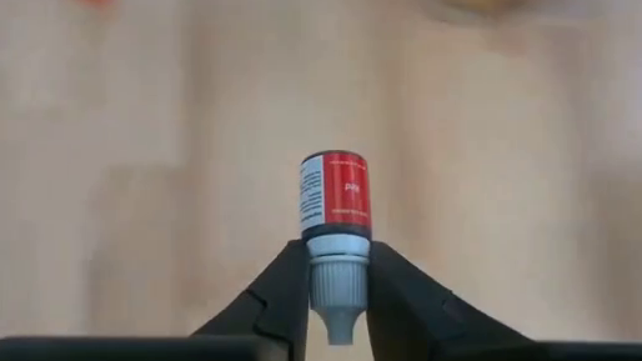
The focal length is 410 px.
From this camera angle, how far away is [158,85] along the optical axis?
232 mm

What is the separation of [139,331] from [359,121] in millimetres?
168

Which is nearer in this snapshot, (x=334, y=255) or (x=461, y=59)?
(x=334, y=255)

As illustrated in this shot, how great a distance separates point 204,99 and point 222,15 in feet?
0.191

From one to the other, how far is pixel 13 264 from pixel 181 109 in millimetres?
117

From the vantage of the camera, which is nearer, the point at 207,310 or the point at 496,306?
the point at 207,310

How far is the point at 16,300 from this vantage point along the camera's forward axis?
0.191 m

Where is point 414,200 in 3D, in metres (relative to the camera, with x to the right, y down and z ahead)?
(0.055, 0.012, 0.243)

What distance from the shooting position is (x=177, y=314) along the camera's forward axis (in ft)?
0.668

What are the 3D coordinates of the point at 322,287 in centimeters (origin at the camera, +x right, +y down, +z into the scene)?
(0.0, 2.5, 9.3)

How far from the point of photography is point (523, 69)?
0.282 meters

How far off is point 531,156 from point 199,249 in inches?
8.40

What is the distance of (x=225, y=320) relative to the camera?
0.063m

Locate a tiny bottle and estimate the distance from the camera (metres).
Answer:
(336, 197), 0.101 metres

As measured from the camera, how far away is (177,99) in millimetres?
232

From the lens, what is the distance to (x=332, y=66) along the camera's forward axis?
256 mm

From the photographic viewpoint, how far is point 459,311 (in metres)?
0.068

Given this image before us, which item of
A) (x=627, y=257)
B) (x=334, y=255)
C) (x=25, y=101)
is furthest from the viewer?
(x=627, y=257)
